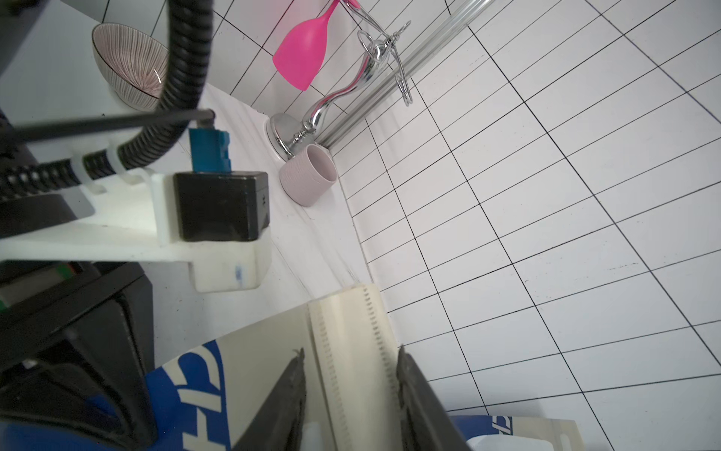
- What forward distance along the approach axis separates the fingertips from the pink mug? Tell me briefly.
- Looks like 16.8in.
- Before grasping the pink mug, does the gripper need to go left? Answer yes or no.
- yes
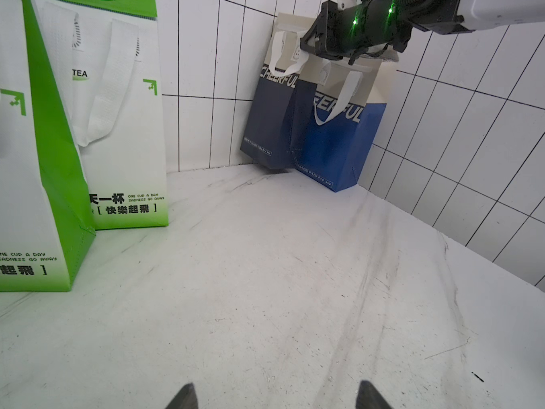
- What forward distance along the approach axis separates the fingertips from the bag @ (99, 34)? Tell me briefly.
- Looks like 10.8in.
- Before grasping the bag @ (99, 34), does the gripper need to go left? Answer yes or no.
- yes
